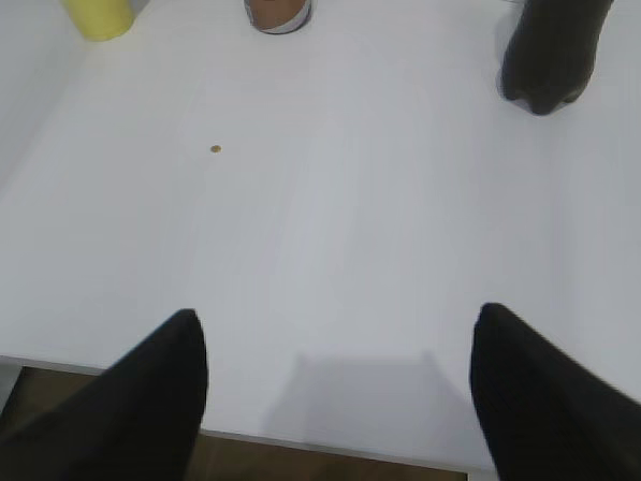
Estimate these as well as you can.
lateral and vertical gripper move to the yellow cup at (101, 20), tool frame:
19cm left; 6cm up.
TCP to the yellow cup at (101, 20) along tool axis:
37cm.
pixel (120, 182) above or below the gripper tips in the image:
Above.
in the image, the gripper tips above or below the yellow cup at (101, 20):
Below.
